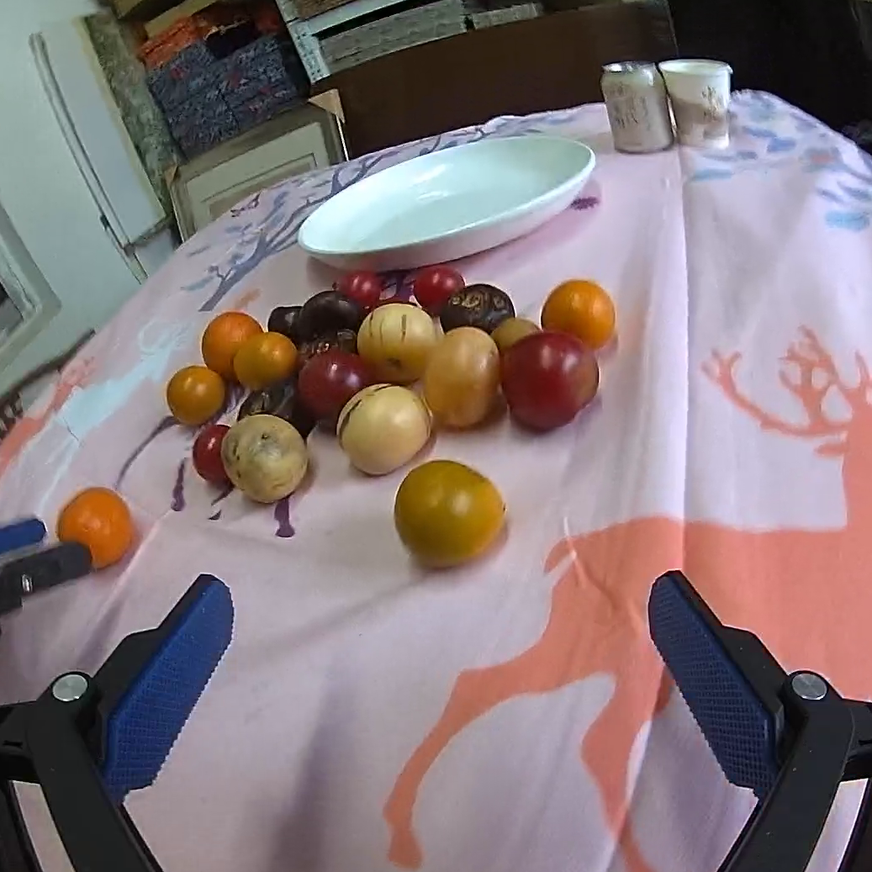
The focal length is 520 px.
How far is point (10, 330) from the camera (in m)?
1.051
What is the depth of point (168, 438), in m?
0.289
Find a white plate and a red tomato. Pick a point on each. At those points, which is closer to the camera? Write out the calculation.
White plate: at (456, 202), depth ≈ 43.8 cm
Red tomato: at (549, 372), depth ≈ 19.3 cm
Comparison: 19.3 < 43.8
Answer: red tomato
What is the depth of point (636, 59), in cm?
90.4
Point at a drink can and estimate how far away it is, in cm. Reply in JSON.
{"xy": [633, 88], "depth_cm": 38.8}
